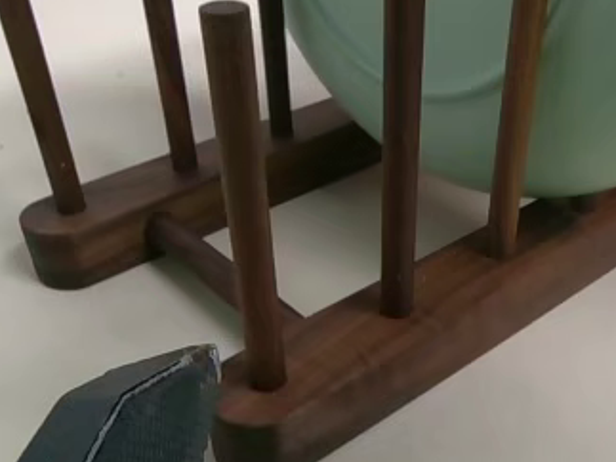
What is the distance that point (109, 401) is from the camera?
7.8 cm

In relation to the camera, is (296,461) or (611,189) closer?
(296,461)

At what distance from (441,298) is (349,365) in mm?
33

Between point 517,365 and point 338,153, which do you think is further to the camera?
point 338,153

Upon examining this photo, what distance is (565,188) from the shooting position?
20.3 centimetres

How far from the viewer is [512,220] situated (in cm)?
19.2

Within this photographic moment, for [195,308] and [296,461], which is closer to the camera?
[296,461]

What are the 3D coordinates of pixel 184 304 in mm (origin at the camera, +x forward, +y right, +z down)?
(215, -34, 21)

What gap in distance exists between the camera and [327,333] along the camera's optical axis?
0.175 meters

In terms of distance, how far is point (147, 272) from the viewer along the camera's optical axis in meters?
0.230

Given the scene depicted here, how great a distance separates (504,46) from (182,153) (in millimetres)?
106

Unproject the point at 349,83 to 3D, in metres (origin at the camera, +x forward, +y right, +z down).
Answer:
(0.233, 0.013, -0.044)

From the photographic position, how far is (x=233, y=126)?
13.3cm

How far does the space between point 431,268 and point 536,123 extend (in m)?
0.045

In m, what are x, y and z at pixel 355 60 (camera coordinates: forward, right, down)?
(0.226, 0.015, -0.050)

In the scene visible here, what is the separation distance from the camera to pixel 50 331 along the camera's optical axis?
0.674 ft

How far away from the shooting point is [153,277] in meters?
0.227

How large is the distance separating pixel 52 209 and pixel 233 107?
0.378 feet

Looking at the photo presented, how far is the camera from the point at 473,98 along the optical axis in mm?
192

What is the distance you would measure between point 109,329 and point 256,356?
0.214 feet

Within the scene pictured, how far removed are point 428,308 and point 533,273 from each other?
3.4cm
